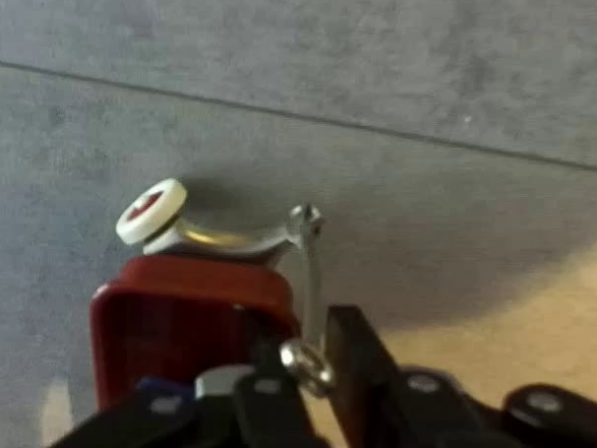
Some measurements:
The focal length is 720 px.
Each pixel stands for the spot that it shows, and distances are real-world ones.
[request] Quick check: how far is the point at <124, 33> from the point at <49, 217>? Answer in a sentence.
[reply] That's roughly 0.060 m.
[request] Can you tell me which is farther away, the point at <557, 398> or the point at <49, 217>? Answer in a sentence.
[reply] It's the point at <49, 217>.
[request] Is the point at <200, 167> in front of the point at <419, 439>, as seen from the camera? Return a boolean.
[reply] false
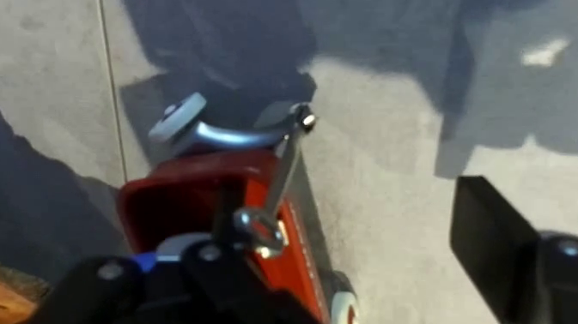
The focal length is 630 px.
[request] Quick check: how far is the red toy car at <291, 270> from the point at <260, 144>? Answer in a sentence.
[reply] That's roughly 0.037 m.
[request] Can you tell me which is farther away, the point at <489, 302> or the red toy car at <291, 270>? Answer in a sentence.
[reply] It's the red toy car at <291, 270>.
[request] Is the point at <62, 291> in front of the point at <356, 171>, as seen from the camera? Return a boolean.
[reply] true
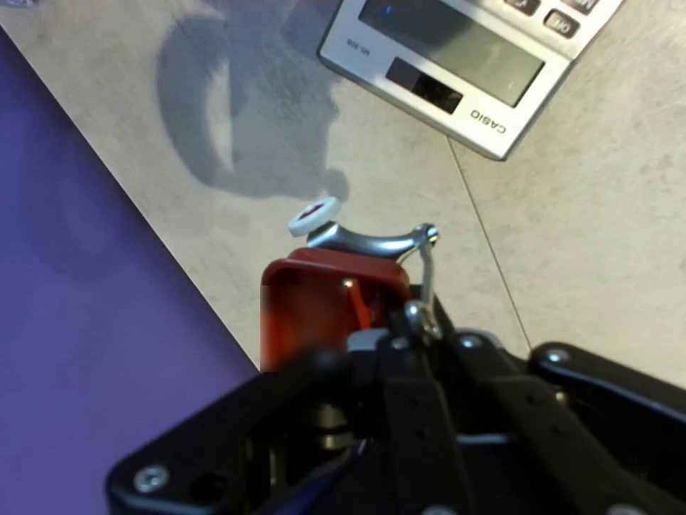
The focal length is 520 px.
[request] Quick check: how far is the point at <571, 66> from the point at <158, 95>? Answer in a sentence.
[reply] That's roughly 0.222 m.
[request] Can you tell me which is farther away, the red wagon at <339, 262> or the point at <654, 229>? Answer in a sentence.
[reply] It's the point at <654, 229>.
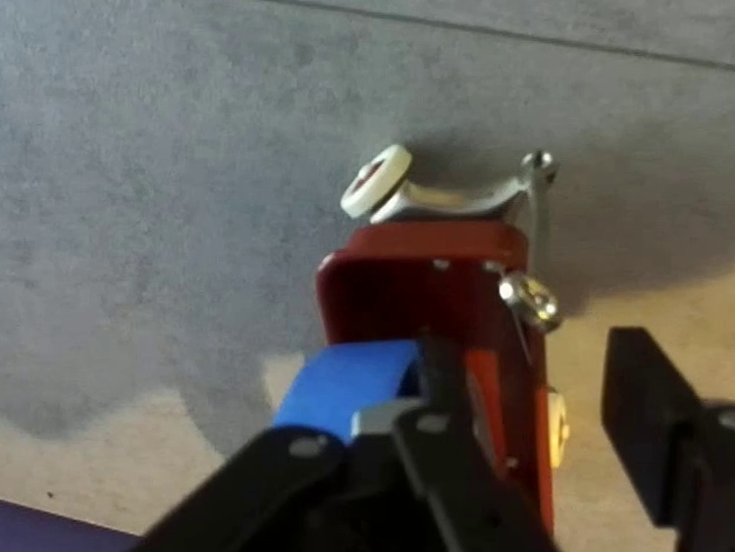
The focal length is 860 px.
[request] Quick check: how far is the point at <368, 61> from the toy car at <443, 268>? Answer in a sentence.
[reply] That's roughly 0.058 m.
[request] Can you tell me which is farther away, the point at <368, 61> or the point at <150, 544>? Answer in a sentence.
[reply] It's the point at <368, 61>.
